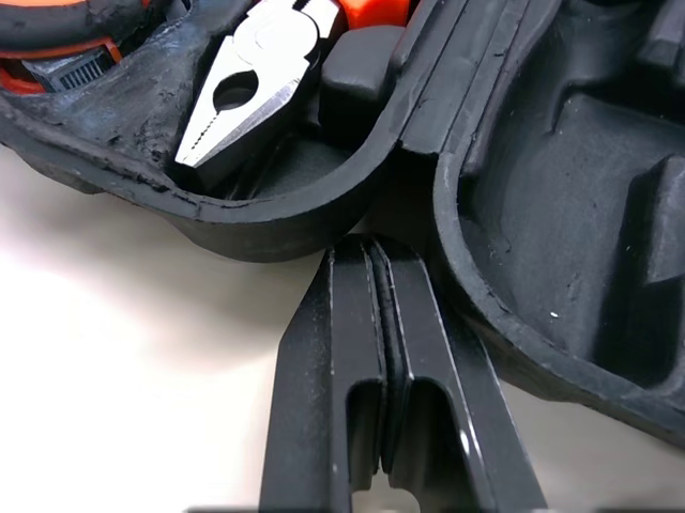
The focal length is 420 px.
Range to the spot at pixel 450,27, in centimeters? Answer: 8.6 cm
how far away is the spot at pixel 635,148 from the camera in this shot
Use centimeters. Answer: 10.5 cm
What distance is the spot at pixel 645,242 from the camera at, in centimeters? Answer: 8.1 cm
